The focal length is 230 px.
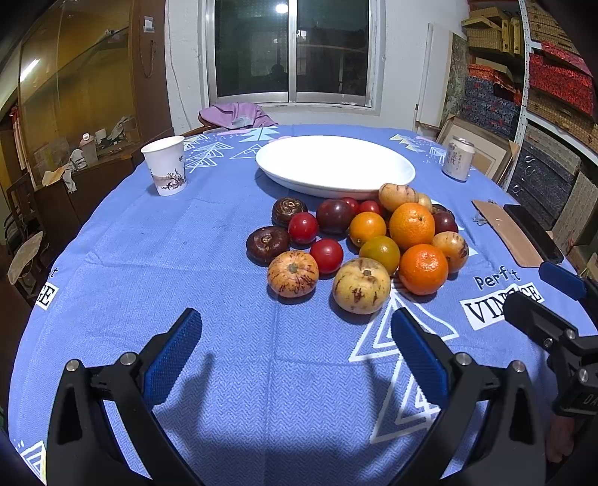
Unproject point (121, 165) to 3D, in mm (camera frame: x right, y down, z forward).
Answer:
(-826, -386, 811)

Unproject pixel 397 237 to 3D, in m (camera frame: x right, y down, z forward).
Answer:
(0.094, -0.008, 0.198)

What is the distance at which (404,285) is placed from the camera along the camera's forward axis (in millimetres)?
193

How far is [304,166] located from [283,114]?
3.896ft

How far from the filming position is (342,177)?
1.132ft

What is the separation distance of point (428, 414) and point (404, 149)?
58.6cm

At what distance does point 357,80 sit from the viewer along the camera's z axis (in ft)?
4.11

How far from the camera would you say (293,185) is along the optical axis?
0.28 m

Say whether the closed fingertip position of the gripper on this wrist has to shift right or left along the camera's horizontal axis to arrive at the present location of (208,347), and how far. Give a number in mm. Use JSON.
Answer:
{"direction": "left", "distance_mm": 63}

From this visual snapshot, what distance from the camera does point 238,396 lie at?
0.397 ft

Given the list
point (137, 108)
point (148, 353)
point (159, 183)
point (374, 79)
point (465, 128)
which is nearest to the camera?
point (148, 353)

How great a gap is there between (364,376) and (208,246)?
0.19 meters

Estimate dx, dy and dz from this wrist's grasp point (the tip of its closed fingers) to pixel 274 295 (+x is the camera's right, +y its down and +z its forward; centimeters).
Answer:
(-1.7, 0.6, 5.8)

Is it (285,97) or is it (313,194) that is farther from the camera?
(285,97)

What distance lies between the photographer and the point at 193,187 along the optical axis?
1.117 ft

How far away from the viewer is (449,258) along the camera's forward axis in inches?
7.20

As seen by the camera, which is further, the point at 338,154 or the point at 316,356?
the point at 338,154

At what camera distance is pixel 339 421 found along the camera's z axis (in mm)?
108

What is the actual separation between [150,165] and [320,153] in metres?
0.31

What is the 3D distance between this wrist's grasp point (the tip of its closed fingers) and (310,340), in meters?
0.04

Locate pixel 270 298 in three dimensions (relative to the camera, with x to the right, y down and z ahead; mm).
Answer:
(-21, 43, 185)

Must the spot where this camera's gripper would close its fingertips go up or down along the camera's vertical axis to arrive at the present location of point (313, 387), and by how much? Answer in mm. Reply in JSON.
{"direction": "down", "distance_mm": 56}

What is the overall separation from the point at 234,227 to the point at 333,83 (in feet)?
5.00

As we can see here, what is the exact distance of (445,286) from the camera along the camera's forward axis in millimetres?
190

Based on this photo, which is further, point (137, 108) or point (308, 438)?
point (137, 108)

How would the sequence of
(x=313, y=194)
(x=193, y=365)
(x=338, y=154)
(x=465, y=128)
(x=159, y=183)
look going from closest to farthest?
(x=193, y=365)
(x=313, y=194)
(x=159, y=183)
(x=338, y=154)
(x=465, y=128)

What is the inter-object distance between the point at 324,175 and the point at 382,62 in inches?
55.81
